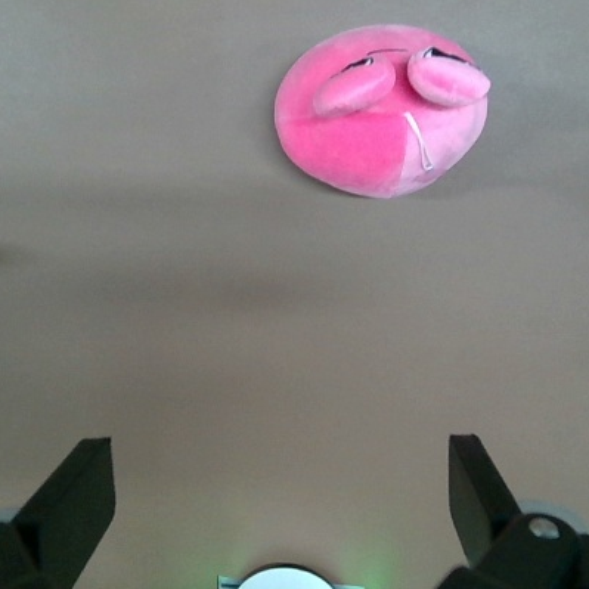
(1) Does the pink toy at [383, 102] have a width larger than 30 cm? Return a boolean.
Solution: False
